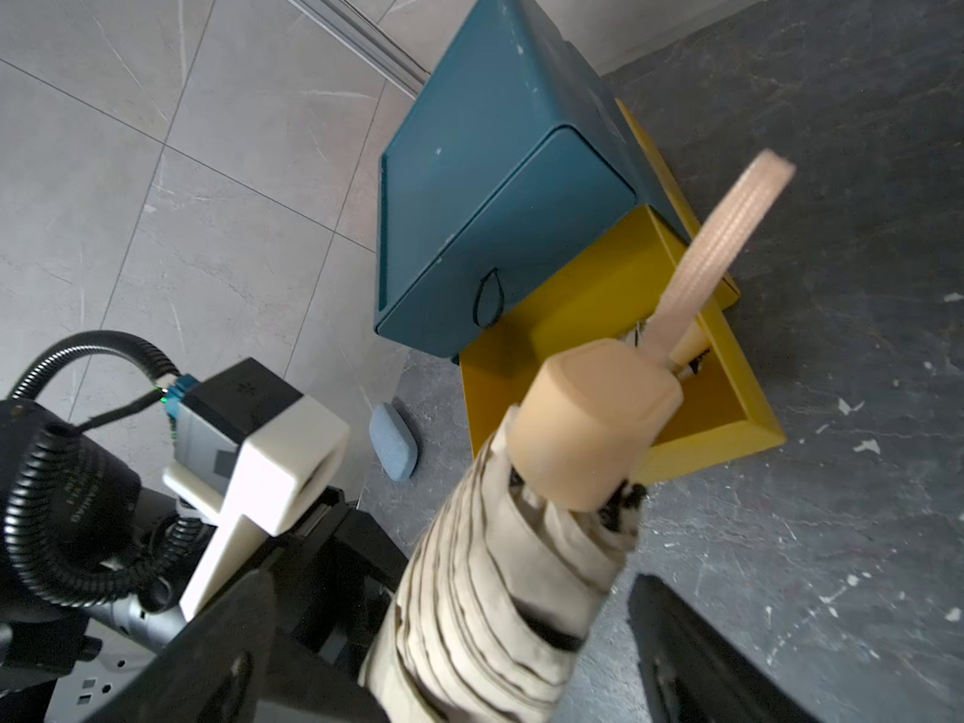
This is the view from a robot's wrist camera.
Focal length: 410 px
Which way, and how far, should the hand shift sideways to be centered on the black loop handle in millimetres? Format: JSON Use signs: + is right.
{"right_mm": 23}
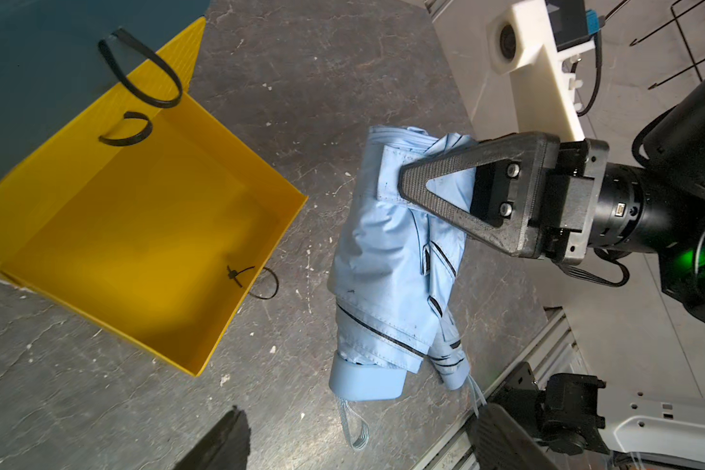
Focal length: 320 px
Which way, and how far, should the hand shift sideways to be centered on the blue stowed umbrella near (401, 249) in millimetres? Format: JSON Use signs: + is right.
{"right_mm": 22}
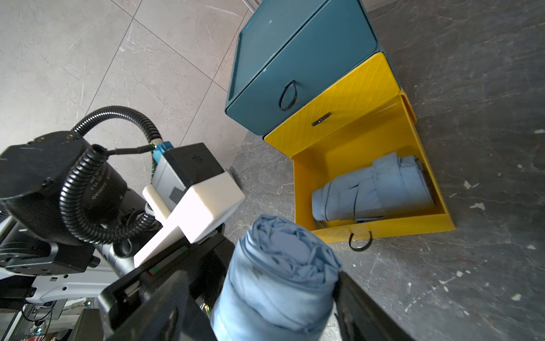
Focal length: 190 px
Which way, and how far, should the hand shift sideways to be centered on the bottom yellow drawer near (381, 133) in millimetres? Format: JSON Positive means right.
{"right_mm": 198}
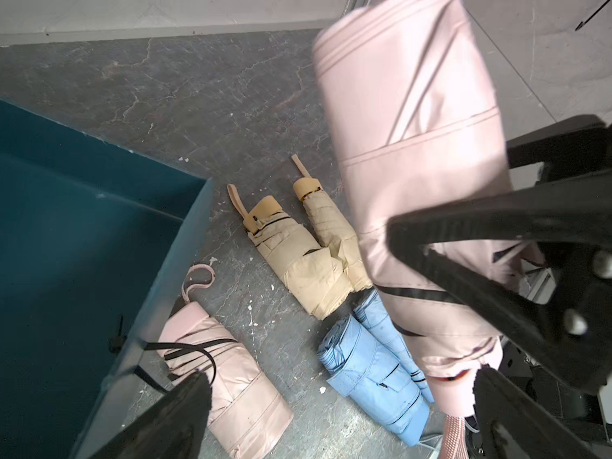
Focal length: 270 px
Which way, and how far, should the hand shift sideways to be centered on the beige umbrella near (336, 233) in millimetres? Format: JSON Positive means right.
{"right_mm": -8}
